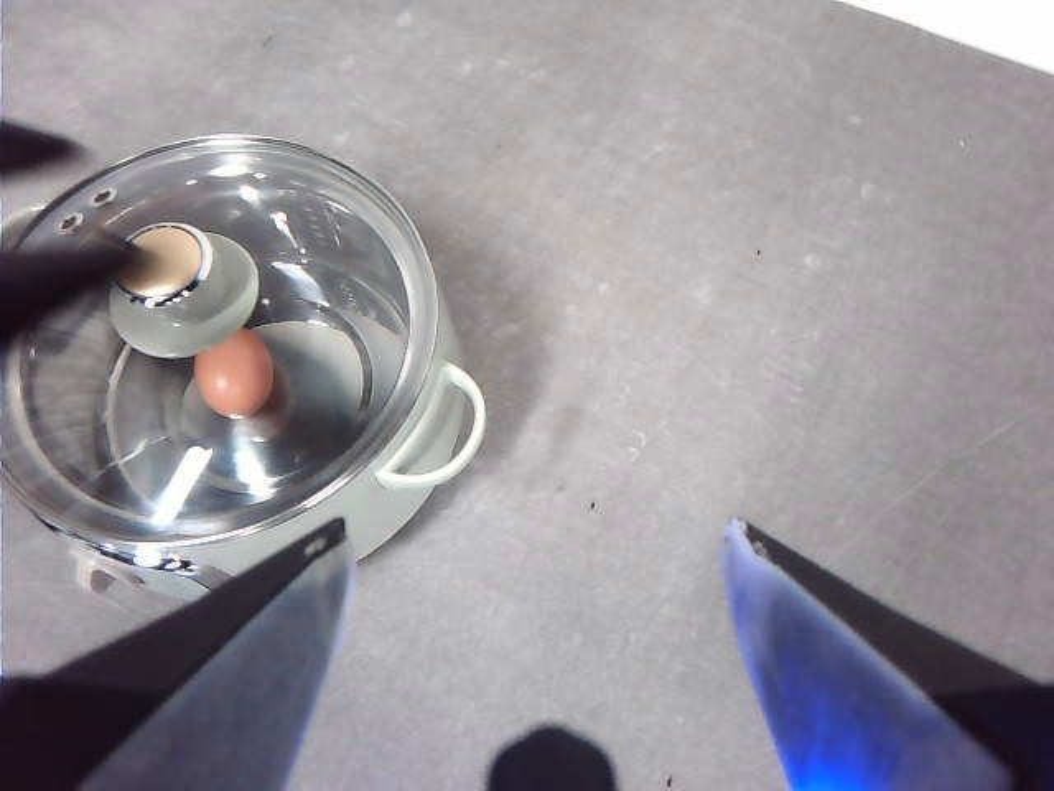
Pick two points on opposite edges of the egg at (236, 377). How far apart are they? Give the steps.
Actual size ≈ 4.3 cm
Endpoints: (203, 397), (271, 357)
Size in pixels = √((271 − 203)² + (397 − 357)²) = 79 px
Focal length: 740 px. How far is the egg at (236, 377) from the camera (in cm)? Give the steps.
Distance = focal length × actual size / size in pixels = 740 × 4.3 / 79 = 40.3 cm
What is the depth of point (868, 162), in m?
0.59
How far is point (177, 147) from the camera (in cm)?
41.9
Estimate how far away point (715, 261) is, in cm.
56.1
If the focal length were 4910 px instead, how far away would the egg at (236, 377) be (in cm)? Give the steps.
Distance = focal length × actual size / size in pixels = 4910 × 4.3 / 79 = 267.3 cm
